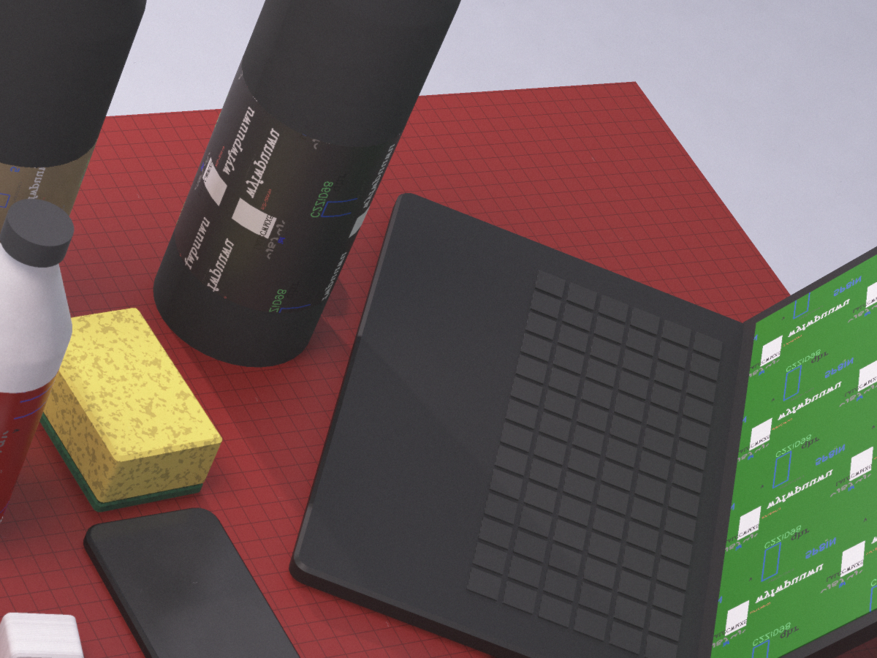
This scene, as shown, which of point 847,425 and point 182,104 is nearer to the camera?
point 847,425

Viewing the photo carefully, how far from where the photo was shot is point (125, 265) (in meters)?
1.71

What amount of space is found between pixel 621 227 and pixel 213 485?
374 millimetres

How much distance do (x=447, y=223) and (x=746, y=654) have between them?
339 mm

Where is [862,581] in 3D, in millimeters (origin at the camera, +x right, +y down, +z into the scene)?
(205, 122, 1574)

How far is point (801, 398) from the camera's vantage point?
173.8cm

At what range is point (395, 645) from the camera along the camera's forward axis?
158.1 centimetres

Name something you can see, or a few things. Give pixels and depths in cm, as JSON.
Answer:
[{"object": "laptop", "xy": [598, 457], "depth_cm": 171.5}]

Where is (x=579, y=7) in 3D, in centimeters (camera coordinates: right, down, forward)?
(14.0, -31.7, 321.7)

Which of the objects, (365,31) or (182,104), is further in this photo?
(182,104)

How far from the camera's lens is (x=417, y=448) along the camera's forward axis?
1671mm

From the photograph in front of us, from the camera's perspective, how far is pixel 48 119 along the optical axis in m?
1.48

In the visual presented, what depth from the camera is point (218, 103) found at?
2.90 metres

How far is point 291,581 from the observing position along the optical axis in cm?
158.8

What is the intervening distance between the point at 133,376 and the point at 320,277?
0.12 m

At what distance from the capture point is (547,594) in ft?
5.33

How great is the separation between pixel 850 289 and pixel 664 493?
168 millimetres
